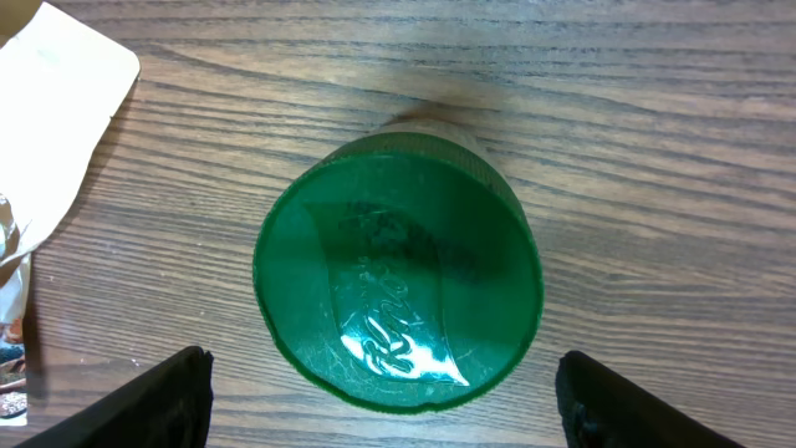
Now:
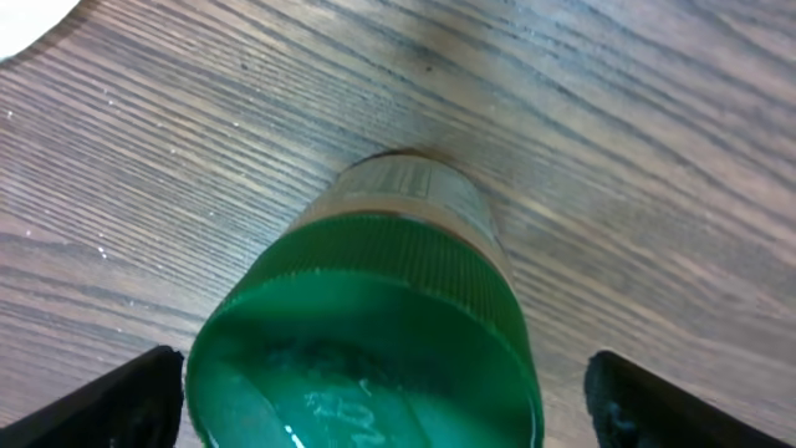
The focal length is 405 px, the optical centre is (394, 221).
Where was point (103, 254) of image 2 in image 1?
[136, 362]
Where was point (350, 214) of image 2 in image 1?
moved
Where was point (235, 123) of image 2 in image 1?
[198, 243]
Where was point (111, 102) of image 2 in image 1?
[114, 251]
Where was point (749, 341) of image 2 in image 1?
[647, 307]
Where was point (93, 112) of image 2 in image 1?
[104, 261]
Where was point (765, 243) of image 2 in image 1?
[619, 225]
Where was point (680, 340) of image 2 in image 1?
[591, 320]
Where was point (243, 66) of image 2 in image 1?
[192, 203]
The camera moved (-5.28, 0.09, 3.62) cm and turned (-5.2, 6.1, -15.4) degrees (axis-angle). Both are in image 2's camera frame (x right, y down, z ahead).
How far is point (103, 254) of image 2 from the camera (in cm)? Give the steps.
In image 1: (136, 362)
Lens distortion: small
Corrected for the turn = (136, 362) rotated by (5.2, -6.1, 15.4) degrees = (51, 249)
Parallax in x = 51 − 103 = -52 px
Pixels from centre = 51 − 394 = -343 px
Depth = (focal length × move right − pixels from centre × move ahead) ÷ parallax = (405 × (-5.28) − (-343) × 3.62) ÷ (-52) = (-2138.4 − (-1241.66)) ÷ (-52) = -896.74 ÷ (-52) = 17.2 cm
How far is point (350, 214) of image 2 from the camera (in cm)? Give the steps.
In image 1: it moved, so can't triangulate
Estimated depth ≈ 8.1 cm
